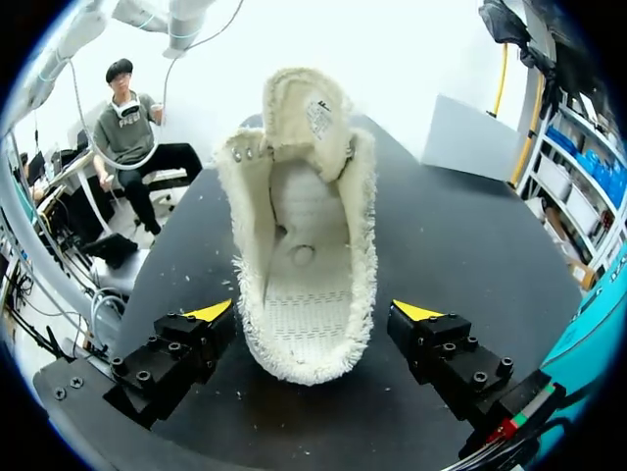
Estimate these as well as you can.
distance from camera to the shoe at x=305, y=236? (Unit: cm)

About 17.1 centimetres

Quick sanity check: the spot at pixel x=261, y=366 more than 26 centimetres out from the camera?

No

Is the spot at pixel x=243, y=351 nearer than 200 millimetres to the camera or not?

Yes

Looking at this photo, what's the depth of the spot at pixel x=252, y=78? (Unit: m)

About 1.062 metres

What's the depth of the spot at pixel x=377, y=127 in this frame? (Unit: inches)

About 19.6 inches

